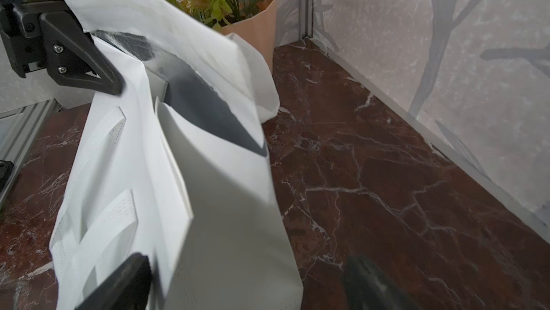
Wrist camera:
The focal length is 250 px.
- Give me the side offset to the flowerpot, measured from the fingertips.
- right: 1.0 cm
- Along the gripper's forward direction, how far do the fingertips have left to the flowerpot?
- about 34.2 cm
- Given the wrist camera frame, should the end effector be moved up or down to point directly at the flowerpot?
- up
